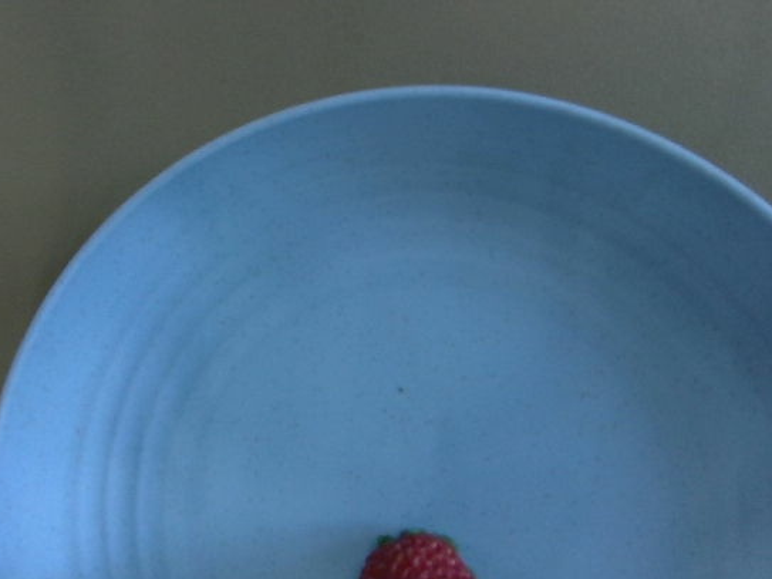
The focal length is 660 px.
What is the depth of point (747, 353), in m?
0.160
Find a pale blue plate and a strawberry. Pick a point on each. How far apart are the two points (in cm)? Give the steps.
Pale blue plate: pixel (485, 317), depth ~ 17.6 cm
Strawberry: pixel (413, 562), depth ~ 17.2 cm
Gap across the image ~ 6.7 cm
Depth gap = 17.6 - 17.2 = 0.4 cm
Distance = sqrt(gap across the image**2 + depth gap**2) = sqrt(6.7**2 + 0.4**2) = 6.7 cm
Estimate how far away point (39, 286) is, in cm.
19.9
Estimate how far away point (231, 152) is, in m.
0.163
